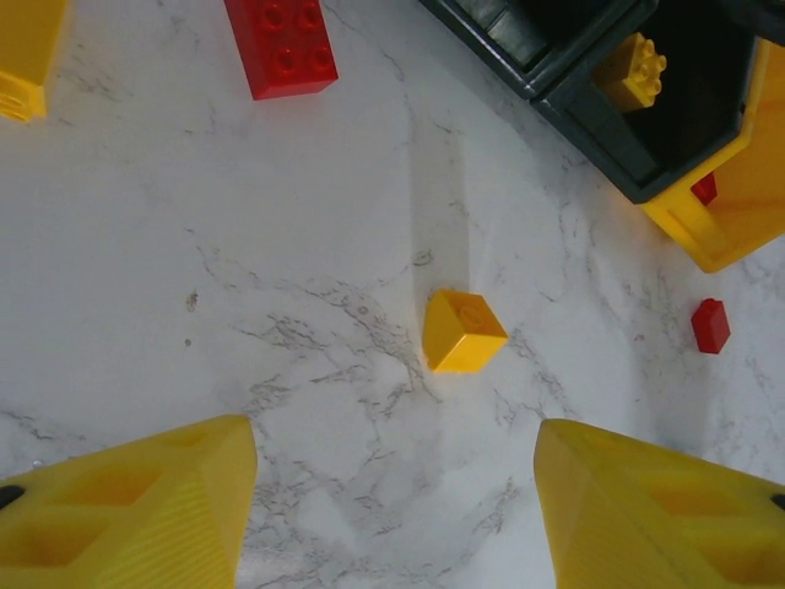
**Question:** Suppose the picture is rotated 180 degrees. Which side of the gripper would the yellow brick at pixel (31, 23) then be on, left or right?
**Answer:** Right.

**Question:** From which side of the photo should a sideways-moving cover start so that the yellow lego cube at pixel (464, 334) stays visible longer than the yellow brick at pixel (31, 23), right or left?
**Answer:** Left.

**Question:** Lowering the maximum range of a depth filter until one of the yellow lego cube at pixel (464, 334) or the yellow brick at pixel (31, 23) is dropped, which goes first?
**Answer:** The yellow lego cube.

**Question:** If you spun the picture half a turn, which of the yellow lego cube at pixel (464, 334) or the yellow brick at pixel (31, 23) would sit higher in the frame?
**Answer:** The yellow lego cube.

